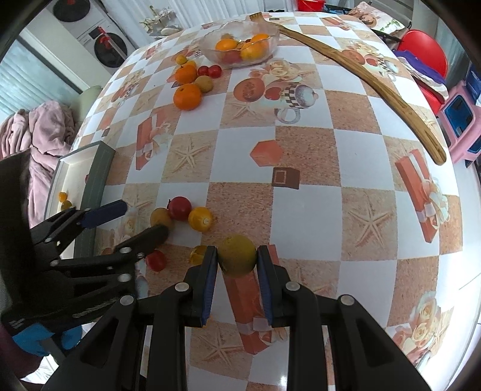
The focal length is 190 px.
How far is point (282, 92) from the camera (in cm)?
19.3
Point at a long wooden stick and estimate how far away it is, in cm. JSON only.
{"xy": [370, 80], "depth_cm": 15.6}
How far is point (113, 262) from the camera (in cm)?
10.2
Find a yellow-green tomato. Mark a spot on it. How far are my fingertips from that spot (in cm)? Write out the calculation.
Where the fingertips would meet: at (237, 256), depth ≈ 12.9 cm
Yellow-green tomato: at (237, 255), depth ≈ 10.4 cm
Forward = object depth − fingertip depth = 10.4 − 12.9 = -2.5 cm
Right of the fingertips ≈ 0.0 cm
Down from the fingertips ≈ -0.8 cm
Total distance = √(forward² + right² + down²) = √((-2.5)² + 0.0² + (-0.8)²) = 2.6 cm
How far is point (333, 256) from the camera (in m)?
0.137
